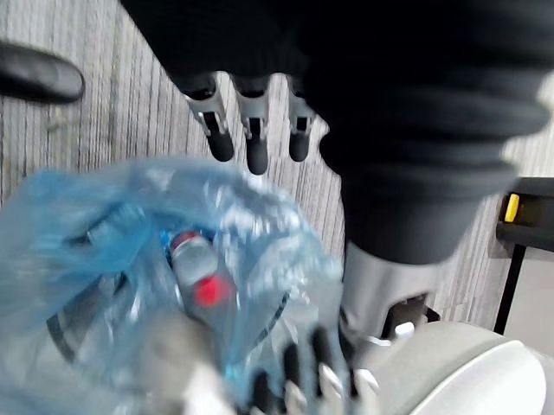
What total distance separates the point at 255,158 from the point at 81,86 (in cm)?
33.6

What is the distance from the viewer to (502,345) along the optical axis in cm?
53.9

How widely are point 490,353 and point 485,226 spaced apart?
764 mm

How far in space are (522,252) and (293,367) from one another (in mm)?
1645

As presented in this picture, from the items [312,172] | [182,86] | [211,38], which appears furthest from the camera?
[312,172]

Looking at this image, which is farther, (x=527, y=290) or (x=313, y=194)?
(x=527, y=290)

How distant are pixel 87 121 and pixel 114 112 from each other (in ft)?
0.12

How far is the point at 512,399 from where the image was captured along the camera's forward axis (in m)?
0.41

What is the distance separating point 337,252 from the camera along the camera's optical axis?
25.64 inches

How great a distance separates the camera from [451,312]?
106.6cm

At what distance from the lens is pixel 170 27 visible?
0.06 meters

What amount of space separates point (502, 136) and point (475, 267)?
4.398ft

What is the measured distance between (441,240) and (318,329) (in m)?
0.12

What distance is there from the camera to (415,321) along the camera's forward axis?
0.232 ft

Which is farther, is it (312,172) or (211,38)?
(312,172)

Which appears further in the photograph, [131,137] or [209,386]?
[131,137]

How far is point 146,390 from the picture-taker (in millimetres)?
159

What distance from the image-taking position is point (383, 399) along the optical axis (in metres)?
0.41

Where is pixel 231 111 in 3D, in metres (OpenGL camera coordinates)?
(-0.091, 0.174, -0.444)

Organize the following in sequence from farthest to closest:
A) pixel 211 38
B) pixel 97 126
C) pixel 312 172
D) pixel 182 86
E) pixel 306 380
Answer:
pixel 312 172 → pixel 97 126 → pixel 306 380 → pixel 182 86 → pixel 211 38

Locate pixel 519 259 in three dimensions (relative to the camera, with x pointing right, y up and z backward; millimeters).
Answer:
(1169, -228, -1306)

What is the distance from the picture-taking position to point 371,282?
6.7 cm

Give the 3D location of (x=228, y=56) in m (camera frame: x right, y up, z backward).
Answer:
(-0.014, 0.040, -0.067)
